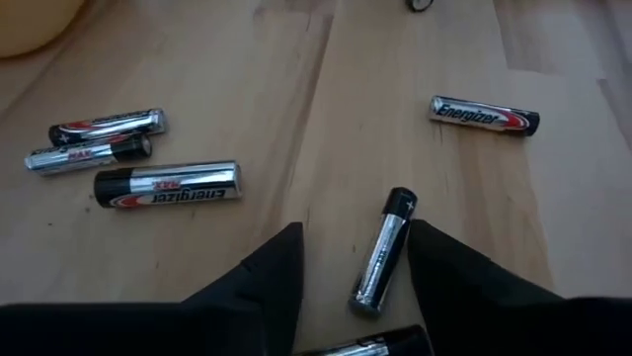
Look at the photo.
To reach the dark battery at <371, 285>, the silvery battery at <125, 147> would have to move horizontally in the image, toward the right.
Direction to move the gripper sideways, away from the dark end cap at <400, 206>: left.
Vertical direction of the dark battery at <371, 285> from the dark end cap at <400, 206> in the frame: down
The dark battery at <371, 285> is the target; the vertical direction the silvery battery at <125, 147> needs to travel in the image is down.
